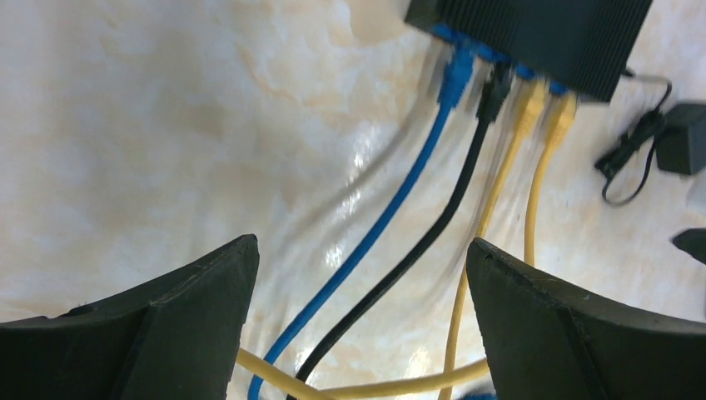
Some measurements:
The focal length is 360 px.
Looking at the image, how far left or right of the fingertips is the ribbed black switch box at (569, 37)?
Right 116 mm
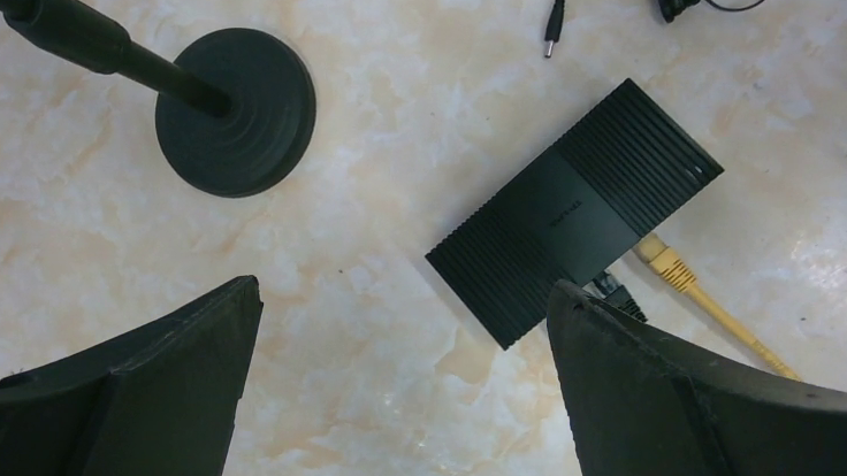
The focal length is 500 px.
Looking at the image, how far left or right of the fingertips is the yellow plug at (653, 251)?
Right 129 mm
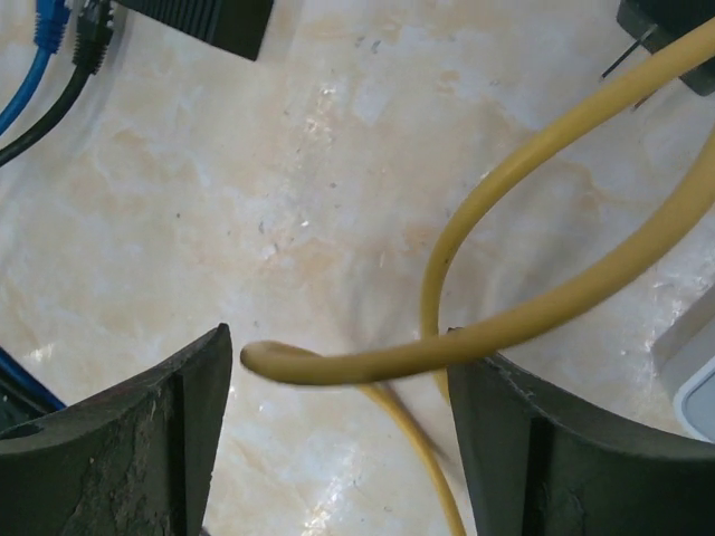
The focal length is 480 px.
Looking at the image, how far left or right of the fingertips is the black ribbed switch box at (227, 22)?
Left 46 mm
